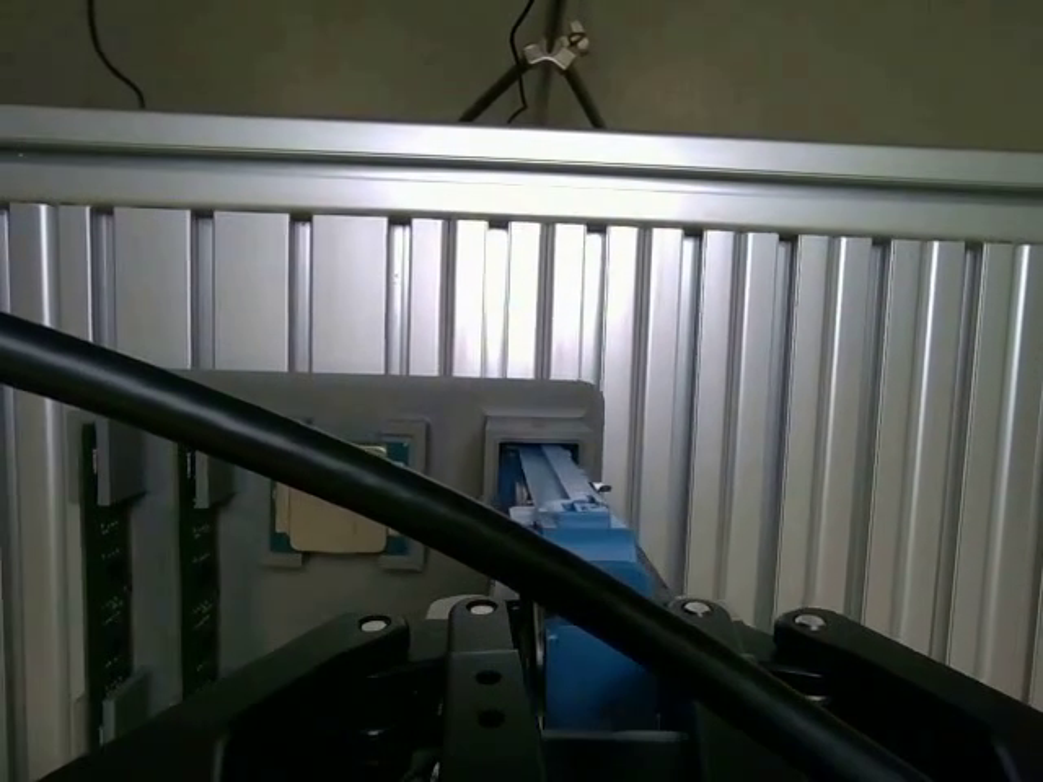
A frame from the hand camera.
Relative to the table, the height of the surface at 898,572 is 0 mm.
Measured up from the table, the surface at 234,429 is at 192 mm.
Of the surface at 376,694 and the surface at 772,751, the surface at 772,751 is higher.
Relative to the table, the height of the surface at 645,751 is 186 mm.
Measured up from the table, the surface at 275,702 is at 183 mm.
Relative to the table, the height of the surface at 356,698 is 170 mm.
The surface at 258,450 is 192 mm above the table.
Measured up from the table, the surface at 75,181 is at 0 mm.
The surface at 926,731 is 186 mm above the table.
